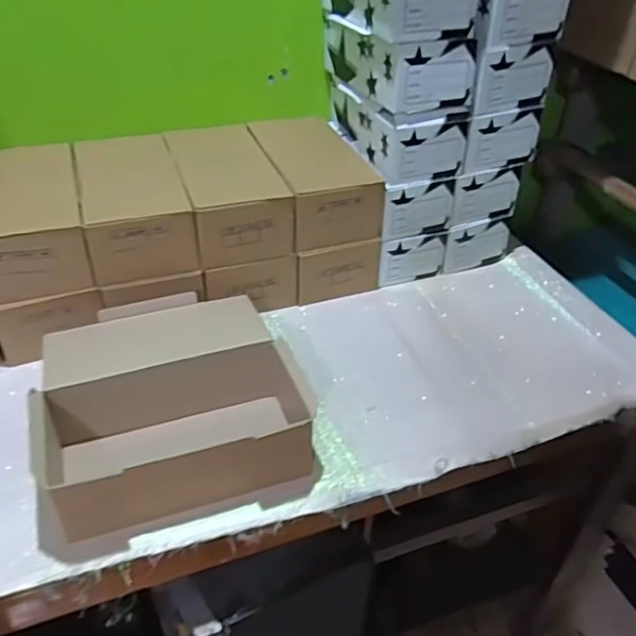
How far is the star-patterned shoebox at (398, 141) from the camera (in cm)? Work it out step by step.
Edge pixels: (332, 118), (465, 155)
Actual span ≈ 22.1 cm
Span in the image = √((465 - 332)² + (155 - 118)²) = 138 px
Focal length ≈ 610 px
Depth = focal length · actual span / span in the image = 610 · 22.1 / 138 = 97.7 cm
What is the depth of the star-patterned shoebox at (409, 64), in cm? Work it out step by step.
Edge pixels: (324, 62), (474, 82)
Actual span ≈ 22.6 cm
Span in the image = √((474 - 324)² + (82 - 62)²) = 151 px
Depth = focal length · actual span / span in the image = 610 · 22.6 / 151 = 91.3 cm
